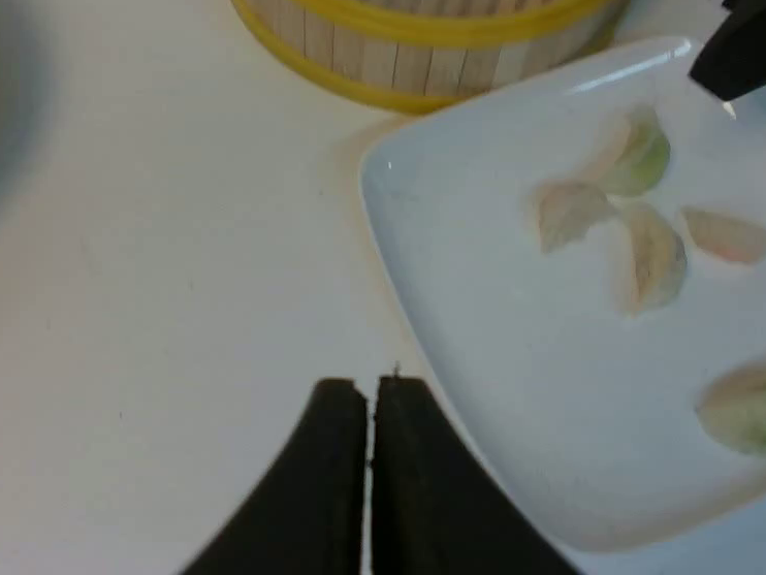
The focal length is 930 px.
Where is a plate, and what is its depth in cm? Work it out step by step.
Position in the image: (572, 382)
Edge pixels: (539, 78), (755, 499)
Size in the image = sqrt((755 - 539)^2 + (499 - 78)^2) = 473 px
True size ≈ 23.8 cm
Depth = focal length * true size / size in the image = 930 * 23.8 / 473 = 46.8 cm
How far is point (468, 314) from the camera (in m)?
0.46
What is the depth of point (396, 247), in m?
0.48
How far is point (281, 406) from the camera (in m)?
0.44
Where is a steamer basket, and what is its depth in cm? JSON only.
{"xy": [420, 19], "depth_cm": 46.6}
